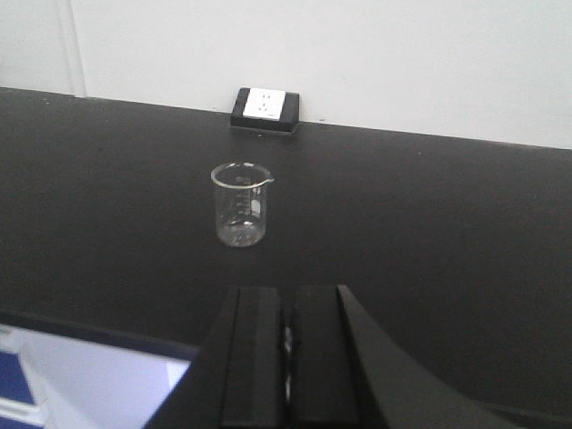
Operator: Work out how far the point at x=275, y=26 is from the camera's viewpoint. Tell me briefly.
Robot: The point at x=275, y=26 has a depth from the camera of 100.9 cm.
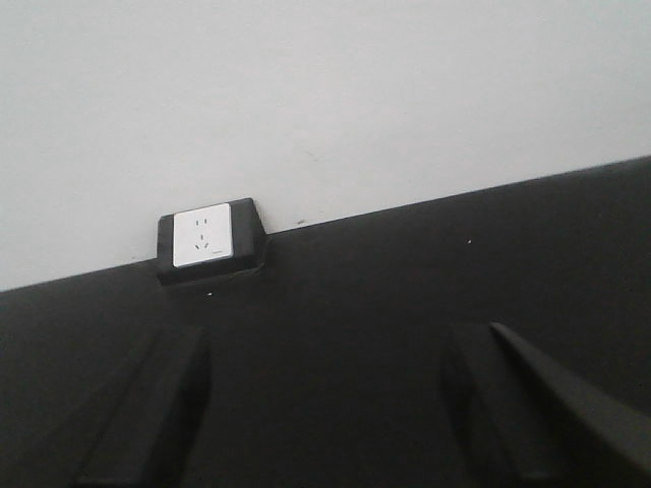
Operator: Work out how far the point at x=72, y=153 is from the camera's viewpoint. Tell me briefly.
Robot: The point at x=72, y=153 has a depth from the camera of 72.0 cm.
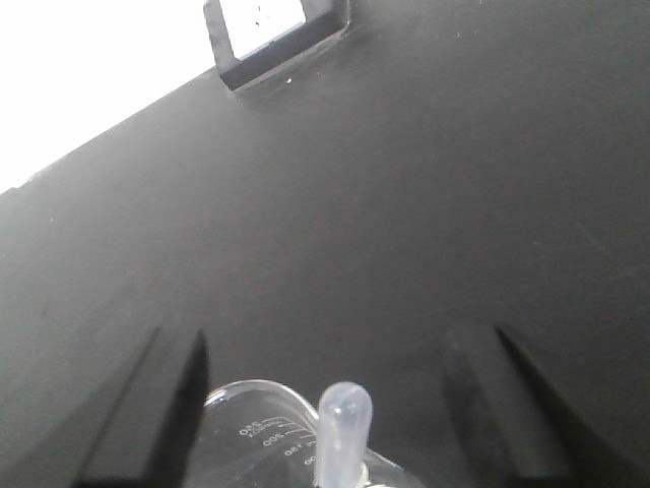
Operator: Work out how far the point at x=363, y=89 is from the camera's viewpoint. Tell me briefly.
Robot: The point at x=363, y=89 has a depth from the camera of 41.7 cm.
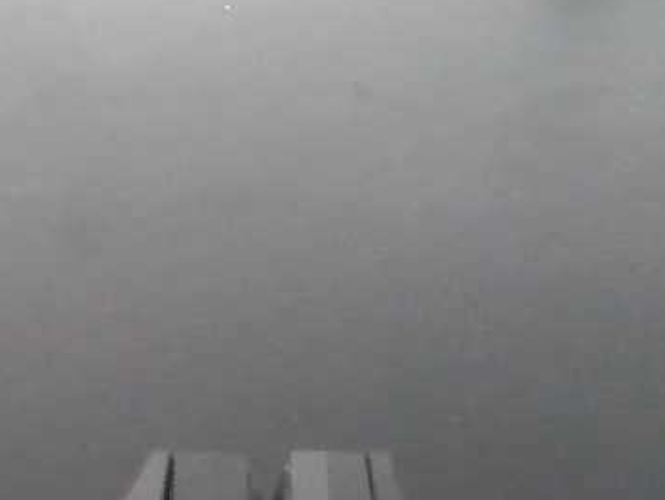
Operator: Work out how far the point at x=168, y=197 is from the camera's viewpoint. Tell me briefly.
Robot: The point at x=168, y=197 has a depth from the camera of 43.4 cm.
